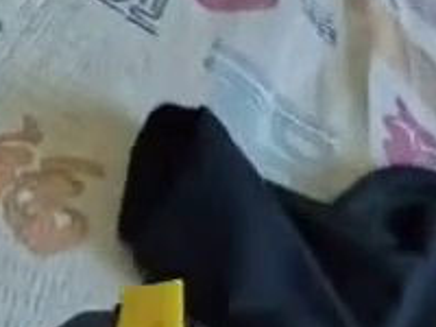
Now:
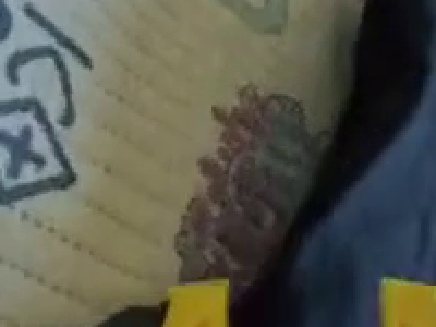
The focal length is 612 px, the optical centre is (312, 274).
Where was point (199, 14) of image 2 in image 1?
hidden
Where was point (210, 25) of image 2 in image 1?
hidden
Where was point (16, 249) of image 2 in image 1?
out of view
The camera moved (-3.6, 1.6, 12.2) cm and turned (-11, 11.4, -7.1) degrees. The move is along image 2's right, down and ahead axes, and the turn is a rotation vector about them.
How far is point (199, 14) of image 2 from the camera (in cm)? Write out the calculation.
Same point in image 1: hidden, so can't triangulate
Depth ≈ 21.0 cm
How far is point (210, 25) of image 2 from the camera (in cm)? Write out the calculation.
Same point in image 1: hidden, so can't triangulate
Depth ≈ 21.4 cm
